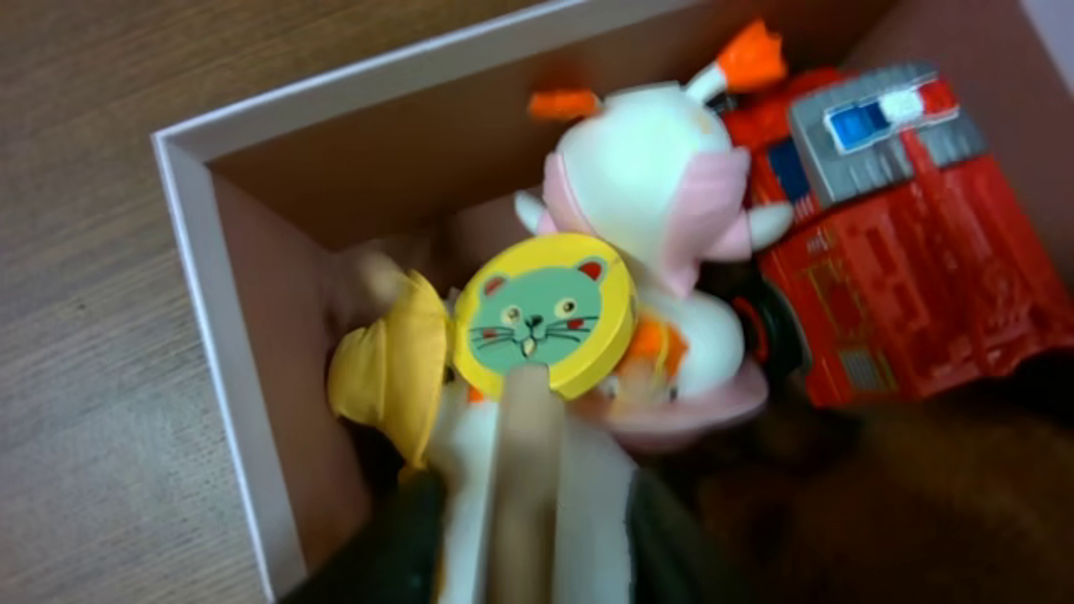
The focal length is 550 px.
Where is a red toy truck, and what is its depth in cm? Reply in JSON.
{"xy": [908, 301], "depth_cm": 12.0}
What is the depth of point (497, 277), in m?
0.144
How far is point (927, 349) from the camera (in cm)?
11.8
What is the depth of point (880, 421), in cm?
14.6
